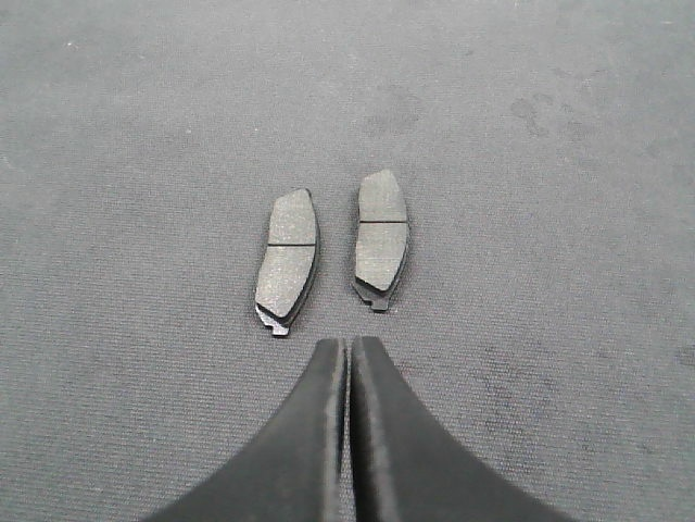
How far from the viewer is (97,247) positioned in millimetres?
381

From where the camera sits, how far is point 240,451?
0.076m

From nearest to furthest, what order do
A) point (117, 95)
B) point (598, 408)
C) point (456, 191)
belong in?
point (598, 408) → point (456, 191) → point (117, 95)

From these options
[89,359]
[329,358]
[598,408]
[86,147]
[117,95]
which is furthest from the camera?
[117,95]

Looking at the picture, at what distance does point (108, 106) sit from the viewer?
467 mm

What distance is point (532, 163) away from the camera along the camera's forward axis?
414mm

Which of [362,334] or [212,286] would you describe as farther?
[212,286]

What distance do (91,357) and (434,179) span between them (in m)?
0.263

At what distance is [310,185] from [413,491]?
0.355 metres

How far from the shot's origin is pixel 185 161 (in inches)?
16.79

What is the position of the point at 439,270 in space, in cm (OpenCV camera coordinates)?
(6.2, 1.8, 36.2)

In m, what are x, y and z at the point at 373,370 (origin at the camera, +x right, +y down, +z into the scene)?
(0.005, 0.024, 0.102)

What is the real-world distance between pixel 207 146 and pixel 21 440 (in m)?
0.241

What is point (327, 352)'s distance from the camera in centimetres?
11.1

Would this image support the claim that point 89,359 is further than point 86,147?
No

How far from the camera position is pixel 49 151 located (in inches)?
17.20

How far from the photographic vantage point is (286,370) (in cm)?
32.4

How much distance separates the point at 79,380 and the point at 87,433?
0.112ft

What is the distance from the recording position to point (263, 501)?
0.062m

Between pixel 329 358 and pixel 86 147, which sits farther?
pixel 86 147

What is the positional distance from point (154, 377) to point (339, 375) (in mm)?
257

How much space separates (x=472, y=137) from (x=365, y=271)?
159mm

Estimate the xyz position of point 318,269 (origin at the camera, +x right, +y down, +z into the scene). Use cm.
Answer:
(-1.9, 1.8, 36.6)
